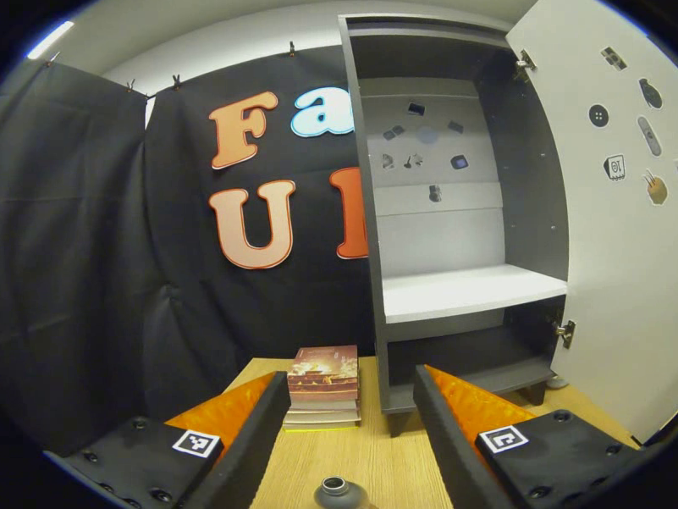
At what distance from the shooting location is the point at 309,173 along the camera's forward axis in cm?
87.7

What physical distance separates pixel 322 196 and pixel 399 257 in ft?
1.188

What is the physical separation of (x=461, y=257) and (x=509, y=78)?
1.799ft

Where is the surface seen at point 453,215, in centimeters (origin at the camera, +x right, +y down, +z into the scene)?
(29.7, -11.5, 65.3)

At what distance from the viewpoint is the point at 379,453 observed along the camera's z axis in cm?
41.5

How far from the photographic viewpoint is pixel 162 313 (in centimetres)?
87.4

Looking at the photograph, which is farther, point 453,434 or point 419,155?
point 419,155

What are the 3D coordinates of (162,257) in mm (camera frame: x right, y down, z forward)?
(-693, 17, 904)

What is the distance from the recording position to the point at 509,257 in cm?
63.6

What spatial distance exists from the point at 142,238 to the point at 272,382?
1033 millimetres

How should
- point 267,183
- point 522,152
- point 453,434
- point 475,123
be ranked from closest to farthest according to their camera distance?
point 453,434
point 522,152
point 475,123
point 267,183

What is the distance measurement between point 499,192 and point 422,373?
68.7 centimetres

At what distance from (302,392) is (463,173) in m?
0.733

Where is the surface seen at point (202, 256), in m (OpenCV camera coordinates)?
(-0.534, 0.009, 0.966)

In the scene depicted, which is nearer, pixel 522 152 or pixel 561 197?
pixel 561 197

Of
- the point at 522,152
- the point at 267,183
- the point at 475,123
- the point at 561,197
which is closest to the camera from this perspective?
the point at 561,197

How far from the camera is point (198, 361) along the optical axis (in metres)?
0.953

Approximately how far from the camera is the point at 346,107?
84.1 cm

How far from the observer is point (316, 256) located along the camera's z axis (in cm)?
89.3

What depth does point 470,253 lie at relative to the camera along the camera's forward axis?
66.0 centimetres

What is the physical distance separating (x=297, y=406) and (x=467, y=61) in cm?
104.3

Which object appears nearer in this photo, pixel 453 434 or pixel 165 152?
pixel 453 434

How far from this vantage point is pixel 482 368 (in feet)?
1.527
